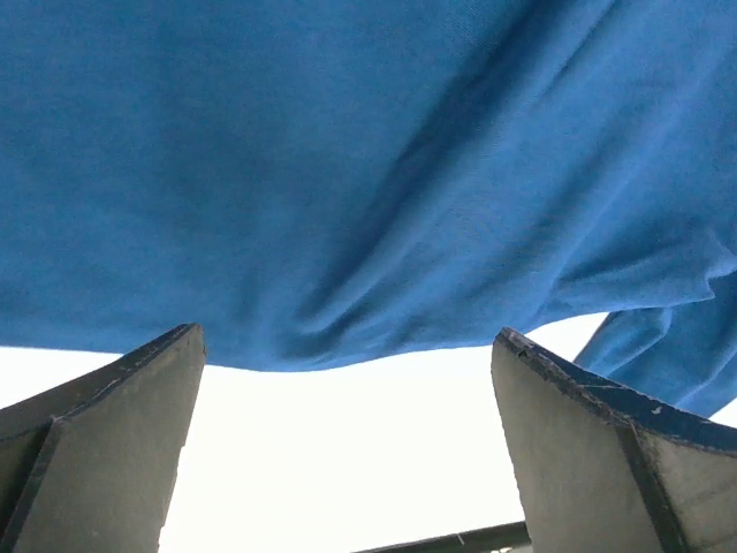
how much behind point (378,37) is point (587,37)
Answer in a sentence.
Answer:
The depth gap between point (378,37) and the farther point (587,37) is 30 millimetres.
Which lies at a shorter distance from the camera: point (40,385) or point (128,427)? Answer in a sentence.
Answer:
Point (40,385) and point (128,427) differ in depth, and the closer of them is point (128,427).
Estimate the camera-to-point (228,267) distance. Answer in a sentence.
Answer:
From the lens, point (228,267) is about 174 millimetres away.
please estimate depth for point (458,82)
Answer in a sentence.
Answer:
Point (458,82) has a depth from the camera of 175 millimetres.
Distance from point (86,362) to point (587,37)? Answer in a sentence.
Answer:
The 3D distance between point (587,37) and point (86,362) comes to 218 millimetres.
